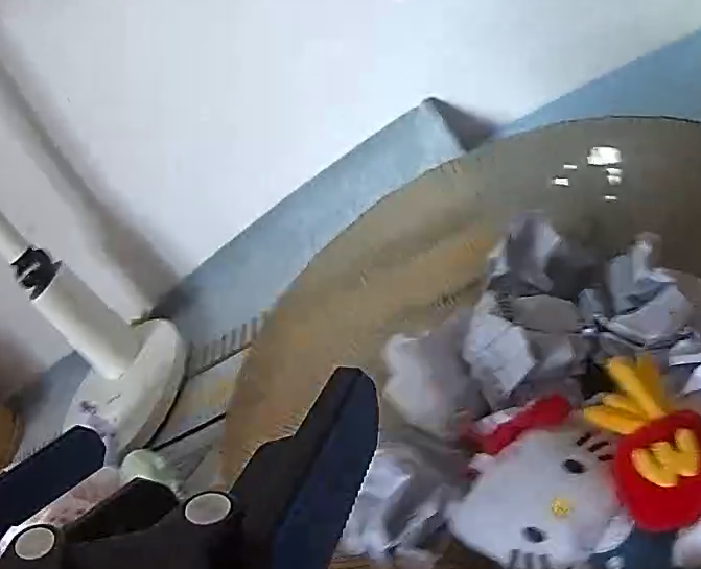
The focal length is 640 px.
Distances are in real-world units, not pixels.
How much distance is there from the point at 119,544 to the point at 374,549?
0.157m

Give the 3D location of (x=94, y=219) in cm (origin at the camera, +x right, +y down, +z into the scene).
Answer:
(-23.3, -5.0, 54.4)

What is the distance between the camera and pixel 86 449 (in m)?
0.243

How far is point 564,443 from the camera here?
0.642 feet

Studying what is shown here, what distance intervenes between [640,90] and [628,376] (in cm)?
30.4

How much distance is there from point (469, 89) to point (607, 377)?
0.309 metres

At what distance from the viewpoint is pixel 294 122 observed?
489 millimetres

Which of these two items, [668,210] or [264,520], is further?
[668,210]

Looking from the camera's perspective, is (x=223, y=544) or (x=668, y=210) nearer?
(x=223, y=544)

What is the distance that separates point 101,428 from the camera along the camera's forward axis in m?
0.444

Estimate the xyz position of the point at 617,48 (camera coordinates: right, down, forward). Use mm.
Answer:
(201, -183, 442)

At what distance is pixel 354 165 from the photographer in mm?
501

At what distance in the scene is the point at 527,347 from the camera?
242mm

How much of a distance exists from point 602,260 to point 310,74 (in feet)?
0.916

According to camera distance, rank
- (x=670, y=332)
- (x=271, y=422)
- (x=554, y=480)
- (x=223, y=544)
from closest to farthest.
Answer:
(x=223, y=544) < (x=554, y=480) < (x=670, y=332) < (x=271, y=422)

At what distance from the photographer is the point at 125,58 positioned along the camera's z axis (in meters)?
0.457

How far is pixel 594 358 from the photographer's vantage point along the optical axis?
0.229 metres

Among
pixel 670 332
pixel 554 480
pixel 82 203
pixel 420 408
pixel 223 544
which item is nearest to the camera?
pixel 223 544

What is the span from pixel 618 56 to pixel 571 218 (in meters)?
0.226

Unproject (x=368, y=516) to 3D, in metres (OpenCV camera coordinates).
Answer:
(0.002, 0.083, 0.224)

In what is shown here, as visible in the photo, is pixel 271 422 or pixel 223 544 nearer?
pixel 223 544

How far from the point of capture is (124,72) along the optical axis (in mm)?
464
